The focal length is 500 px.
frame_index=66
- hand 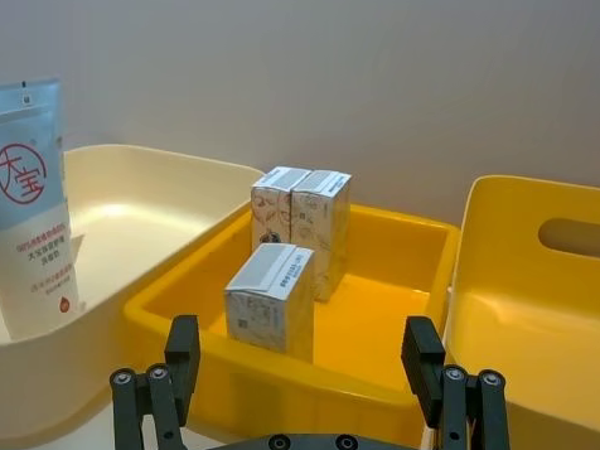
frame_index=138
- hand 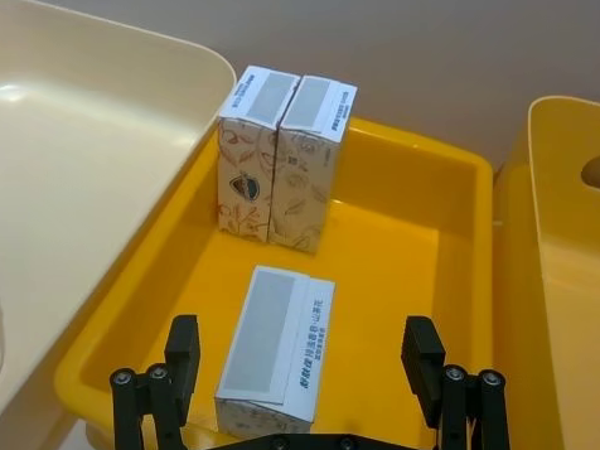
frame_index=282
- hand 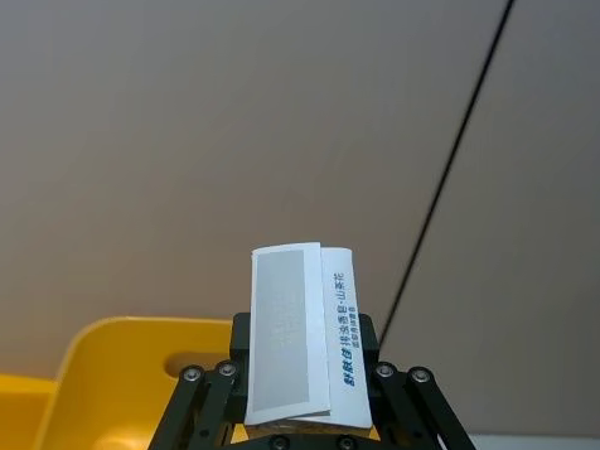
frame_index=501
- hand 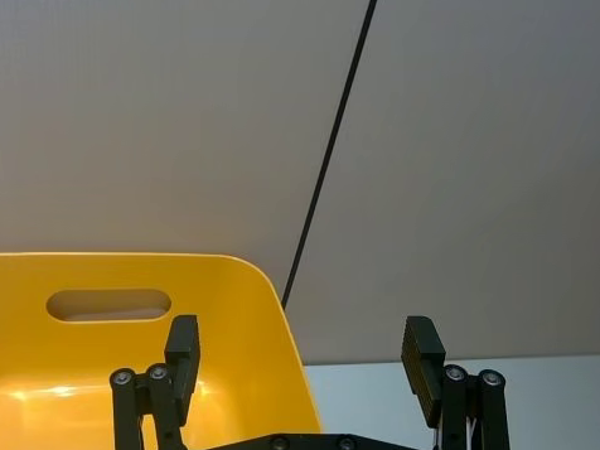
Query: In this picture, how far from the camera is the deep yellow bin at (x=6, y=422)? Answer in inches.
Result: 12.5 in
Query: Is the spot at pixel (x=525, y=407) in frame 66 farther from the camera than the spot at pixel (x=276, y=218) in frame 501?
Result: no
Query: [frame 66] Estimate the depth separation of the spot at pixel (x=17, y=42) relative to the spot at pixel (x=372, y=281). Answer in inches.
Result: 4.6 in
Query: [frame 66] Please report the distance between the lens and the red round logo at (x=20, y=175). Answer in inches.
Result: 11.8 in
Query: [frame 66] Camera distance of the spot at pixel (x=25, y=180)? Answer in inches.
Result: 11.9 in
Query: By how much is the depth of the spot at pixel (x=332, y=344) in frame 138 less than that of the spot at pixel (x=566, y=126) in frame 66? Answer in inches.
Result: 4.0 in
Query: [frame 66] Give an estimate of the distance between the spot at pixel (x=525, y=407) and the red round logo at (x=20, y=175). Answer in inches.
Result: 11.7 in
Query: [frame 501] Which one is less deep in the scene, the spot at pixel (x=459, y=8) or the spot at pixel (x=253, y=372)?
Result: the spot at pixel (x=459, y=8)
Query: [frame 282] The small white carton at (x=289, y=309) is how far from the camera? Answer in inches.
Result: 6.0 in
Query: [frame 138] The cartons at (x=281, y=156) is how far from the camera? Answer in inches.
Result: 11.4 in
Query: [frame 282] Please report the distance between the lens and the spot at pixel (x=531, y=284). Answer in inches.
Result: 14.7 in
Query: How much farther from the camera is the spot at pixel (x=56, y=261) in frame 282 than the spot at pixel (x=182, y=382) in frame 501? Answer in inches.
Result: 6.7 in
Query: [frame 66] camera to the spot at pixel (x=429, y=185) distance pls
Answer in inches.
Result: 18.5 in
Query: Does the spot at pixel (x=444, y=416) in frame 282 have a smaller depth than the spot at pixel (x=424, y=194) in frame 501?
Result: yes
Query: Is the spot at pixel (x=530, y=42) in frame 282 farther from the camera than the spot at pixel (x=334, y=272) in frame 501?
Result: no
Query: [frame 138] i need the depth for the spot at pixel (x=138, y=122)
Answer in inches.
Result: 16.4 in
